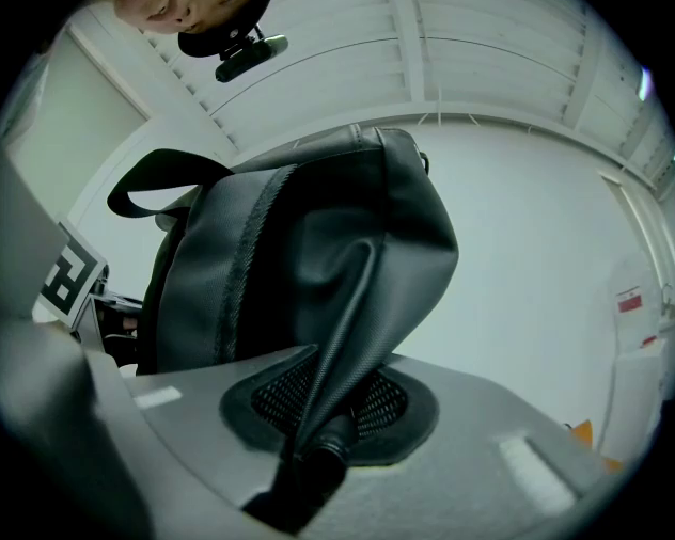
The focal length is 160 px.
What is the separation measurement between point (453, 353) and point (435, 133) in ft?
4.585

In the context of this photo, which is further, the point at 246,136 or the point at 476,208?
the point at 246,136

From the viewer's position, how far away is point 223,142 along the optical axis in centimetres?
120.7

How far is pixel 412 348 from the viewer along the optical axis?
50.4 cm

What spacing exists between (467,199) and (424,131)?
0.741m

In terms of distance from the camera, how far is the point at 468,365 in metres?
0.421

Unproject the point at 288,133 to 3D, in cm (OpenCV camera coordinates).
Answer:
(-42.5, -119.9, 113.1)

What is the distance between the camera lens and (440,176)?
2.393ft

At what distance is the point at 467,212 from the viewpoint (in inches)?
24.24

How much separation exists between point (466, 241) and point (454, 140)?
86.9 cm

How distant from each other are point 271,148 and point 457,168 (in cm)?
154.5

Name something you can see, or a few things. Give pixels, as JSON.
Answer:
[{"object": "backpack", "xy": [314, 253]}]

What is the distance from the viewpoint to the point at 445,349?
1.533 feet

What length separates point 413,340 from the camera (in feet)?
1.682

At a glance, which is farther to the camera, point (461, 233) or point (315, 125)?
point (315, 125)

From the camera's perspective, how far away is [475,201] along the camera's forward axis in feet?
2.034

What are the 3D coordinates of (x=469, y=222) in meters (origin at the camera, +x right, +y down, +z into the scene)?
(0.599, -0.214, 0.598)

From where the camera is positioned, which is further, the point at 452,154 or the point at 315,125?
the point at 315,125
